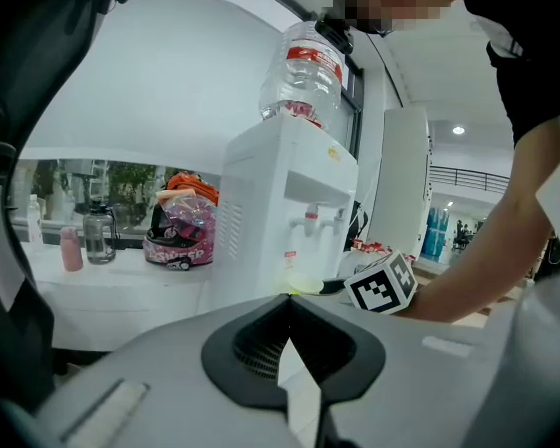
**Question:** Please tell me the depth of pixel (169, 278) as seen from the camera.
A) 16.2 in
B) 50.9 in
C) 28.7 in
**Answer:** A

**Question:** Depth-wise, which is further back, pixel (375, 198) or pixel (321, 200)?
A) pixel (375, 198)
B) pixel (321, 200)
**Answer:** A

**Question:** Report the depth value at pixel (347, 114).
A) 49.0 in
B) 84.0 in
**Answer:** A

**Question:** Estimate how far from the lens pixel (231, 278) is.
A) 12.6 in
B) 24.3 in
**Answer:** A

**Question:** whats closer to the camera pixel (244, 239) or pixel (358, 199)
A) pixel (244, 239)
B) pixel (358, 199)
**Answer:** A

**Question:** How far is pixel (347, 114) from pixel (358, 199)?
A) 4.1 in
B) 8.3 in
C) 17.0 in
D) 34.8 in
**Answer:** D

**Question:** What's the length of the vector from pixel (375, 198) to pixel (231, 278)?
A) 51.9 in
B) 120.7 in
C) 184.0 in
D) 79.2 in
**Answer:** A

